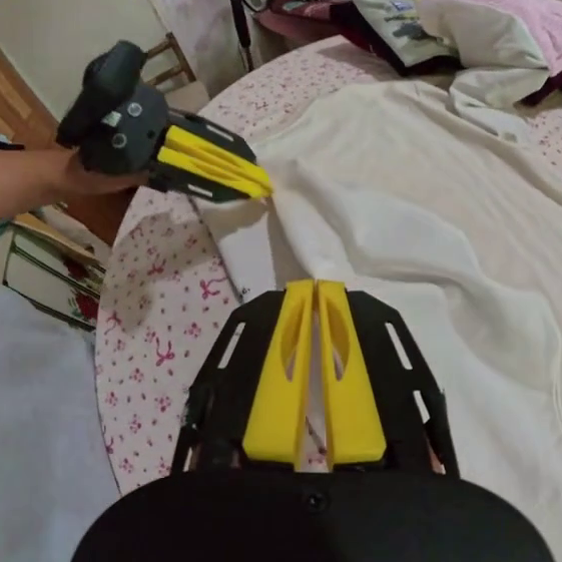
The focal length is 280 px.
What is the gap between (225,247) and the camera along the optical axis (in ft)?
0.920

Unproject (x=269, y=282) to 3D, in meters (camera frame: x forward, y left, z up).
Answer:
(0.249, 0.010, -0.001)

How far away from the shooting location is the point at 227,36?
111.8cm

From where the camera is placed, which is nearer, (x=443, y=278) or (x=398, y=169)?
(x=443, y=278)

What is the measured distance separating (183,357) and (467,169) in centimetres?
35.1

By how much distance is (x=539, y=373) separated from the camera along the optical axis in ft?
0.479

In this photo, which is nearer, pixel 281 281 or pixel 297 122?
pixel 281 281

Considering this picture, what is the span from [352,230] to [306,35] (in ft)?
3.980

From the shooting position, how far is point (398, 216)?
23.3 cm

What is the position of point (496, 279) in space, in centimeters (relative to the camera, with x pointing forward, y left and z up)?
(19.1, -18.0, 0.1)

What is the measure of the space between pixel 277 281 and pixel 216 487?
0.672 feet

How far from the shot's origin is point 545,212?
199 mm

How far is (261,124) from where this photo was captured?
1.256 feet

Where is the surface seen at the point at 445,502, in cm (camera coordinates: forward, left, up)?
(3.8, -3.1, -4.4)

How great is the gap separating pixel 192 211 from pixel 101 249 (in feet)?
2.019

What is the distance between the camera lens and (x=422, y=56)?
30.6 cm

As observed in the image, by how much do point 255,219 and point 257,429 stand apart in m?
0.247

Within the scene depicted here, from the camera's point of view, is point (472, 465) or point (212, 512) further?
point (472, 465)

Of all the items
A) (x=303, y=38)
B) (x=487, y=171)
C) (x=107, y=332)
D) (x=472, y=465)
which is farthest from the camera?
(x=303, y=38)

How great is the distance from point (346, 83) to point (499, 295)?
1.323ft

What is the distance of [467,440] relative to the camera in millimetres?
148

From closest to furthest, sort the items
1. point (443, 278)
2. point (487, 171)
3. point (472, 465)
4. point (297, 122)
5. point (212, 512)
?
point (212, 512)
point (472, 465)
point (443, 278)
point (487, 171)
point (297, 122)

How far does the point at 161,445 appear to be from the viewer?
22.3 cm
